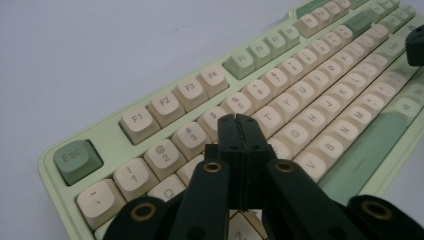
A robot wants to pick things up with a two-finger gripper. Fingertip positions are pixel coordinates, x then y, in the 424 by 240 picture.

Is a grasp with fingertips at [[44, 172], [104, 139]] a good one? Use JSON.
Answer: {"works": true}

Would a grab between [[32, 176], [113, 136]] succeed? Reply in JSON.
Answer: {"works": true}

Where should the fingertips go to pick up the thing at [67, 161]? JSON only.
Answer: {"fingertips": [[37, 177], [111, 139]]}

